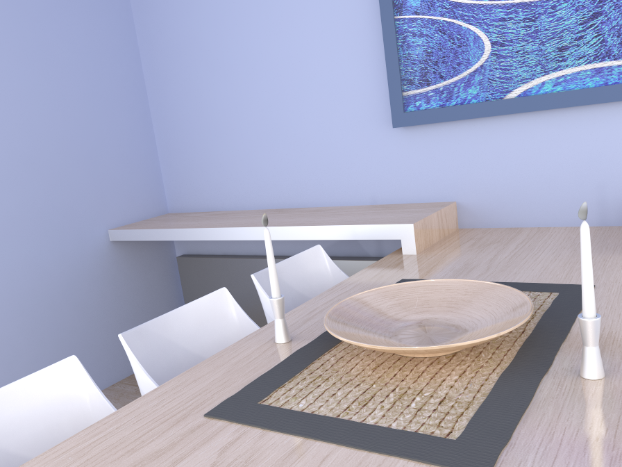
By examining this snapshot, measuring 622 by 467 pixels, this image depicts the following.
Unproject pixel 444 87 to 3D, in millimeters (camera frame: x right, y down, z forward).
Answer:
(555, -607, 2573)

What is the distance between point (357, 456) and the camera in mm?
1041

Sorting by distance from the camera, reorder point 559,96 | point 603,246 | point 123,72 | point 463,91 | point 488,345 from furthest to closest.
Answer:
1. point 123,72
2. point 463,91
3. point 559,96
4. point 603,246
5. point 488,345

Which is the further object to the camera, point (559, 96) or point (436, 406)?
point (559, 96)

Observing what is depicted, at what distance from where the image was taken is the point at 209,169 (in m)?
3.49

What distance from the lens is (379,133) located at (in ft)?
9.38

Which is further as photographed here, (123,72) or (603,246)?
(123,72)

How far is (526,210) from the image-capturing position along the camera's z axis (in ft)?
8.44

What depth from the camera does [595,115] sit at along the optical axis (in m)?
2.35

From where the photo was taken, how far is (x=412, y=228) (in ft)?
7.76

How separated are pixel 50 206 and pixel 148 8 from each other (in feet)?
4.12

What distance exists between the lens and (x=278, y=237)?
2736 millimetres

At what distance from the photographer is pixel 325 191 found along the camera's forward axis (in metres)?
3.09

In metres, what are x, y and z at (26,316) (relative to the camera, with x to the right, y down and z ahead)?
(-1.39, 0.40, 2.98)

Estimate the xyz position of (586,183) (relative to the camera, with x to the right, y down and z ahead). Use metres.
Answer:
(1.08, -0.19, 2.42)

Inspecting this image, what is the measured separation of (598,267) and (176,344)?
132 cm

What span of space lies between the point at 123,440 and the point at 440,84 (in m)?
1.94

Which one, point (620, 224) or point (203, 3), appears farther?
point (203, 3)

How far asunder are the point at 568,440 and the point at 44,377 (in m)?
1.18

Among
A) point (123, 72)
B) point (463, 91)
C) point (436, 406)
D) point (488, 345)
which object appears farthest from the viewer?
point (123, 72)

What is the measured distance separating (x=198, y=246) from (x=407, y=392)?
2.59 meters

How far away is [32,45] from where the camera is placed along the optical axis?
3022 millimetres

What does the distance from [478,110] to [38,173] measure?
2.11m
